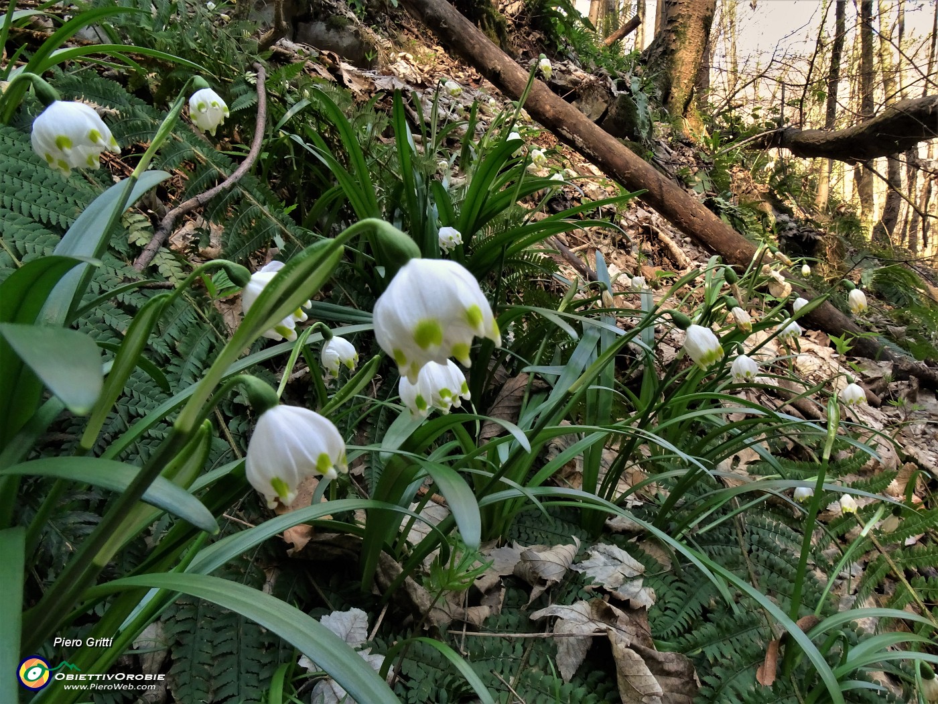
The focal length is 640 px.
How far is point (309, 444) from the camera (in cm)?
13.8
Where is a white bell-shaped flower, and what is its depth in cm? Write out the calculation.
Location: (431, 316)
Opposite edges: (375, 338), (483, 295)
Size in pixels = sqrt((483 - 375)^2 + (338 - 295)^2) = 116 px
Real size ≈ 2.3 cm
Depth = focal length * real size / size in pixels = 640 * 2.3 / 116 = 12.7 cm
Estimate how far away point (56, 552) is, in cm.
18.8
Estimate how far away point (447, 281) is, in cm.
12.8
